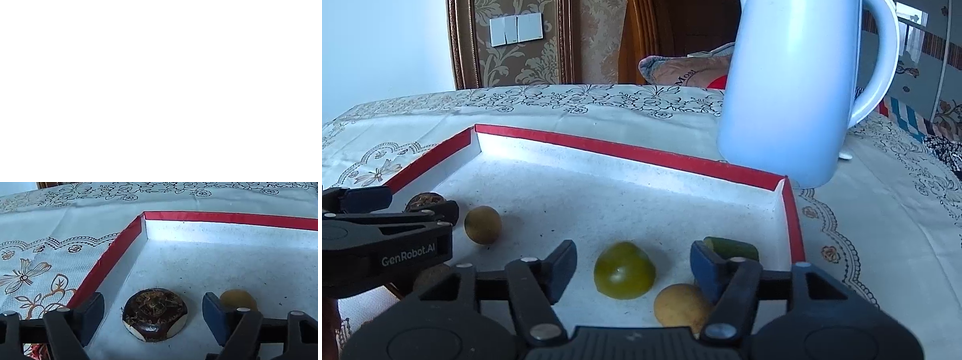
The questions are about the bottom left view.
Question: How wide must the gripper open to fit around the dark brown flattened fruit at pixel (155, 314)? (in mm) Number only.
Answer: 42

Question: The dark brown flattened fruit at pixel (155, 314) is how far from the camera? (in mm) Number only.
Answer: 159

